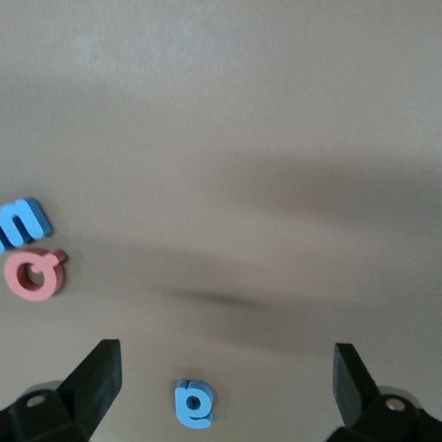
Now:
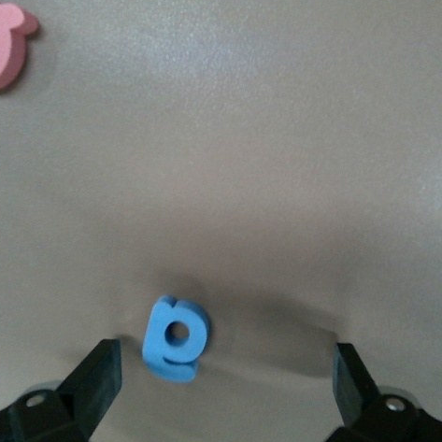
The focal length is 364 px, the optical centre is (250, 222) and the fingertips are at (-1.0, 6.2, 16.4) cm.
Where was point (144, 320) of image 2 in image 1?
[172, 400]
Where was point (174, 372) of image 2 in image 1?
[198, 423]
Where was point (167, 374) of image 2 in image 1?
[194, 425]
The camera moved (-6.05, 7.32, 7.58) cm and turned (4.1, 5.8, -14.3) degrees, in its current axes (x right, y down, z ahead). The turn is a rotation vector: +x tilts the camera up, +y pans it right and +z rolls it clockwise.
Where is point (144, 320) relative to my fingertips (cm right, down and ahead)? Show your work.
In image 1: (172, 400)
Lens distortion: small
With the camera's turn undone = (172, 400) rotated by (-4.1, -5.8, 14.3) degrees = (81, 408)
Shift in y = 408 - 320 = 88 px
Pixels from centre = 408 - 222 = 186 px
Depth = (focal length * move down - pixels from centre * move ahead) / shift = (364 * 7.32 - 186 * 7.58) / 88 = (2664.48 - 1409.88) / 88 = 1254.6 / 88 = 14.3 cm
Right of the camera = (x - centre x) * depth / focal length = (144 - 250) * 14.3 / 364 = -4.2 cm
Down from the camera = (y - centre y) * depth / focal length = (320 - 222) * 14.3 / 364 = 3.9 cm
From the fingertips = (right, down, depth) - fingertips = (-4.2, 3.9, 14.3) - (-1.0, 6.2, 16.4) = (-3.2, -2.3, -2.1) cm
Is that point where the fingertips would close? no
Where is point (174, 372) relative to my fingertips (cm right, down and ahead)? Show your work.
In image 1: (198, 423)
Lens distortion: small
With the camera's turn undone = (198, 423) rotated by (-4.1, -5.8, 14.3) degrees = (102, 439)
Shift in x = 102 - 174 = -72 px
Pixels from centre = 102 - 250 = -148 px
Depth = (focal length * move right - pixels from centre * move ahead) / shift = (364 * (-6.05) - (-148) * 7.58) / (-72) = (-2202.2 - (-1121.84)) / (-72) = -1080.36 / (-72) = 15.0 cm
Right of the camera = (x - centre x) * depth / focal length = (174 - 250) * 15.0 / 364 = -3.1 cm
Down from the camera = (y - centre y) * depth / focal length = (372 - 222) * 15.0 / 364 = 6.2 cm
From the fingertips = (right, down, depth) - fingertips = (-3.1, 6.2, 15.0) - (-1.0, 6.2, 16.4) = (-2.1, 0.0, -1.4) cm
Is that point where the fingertips would close? maybe
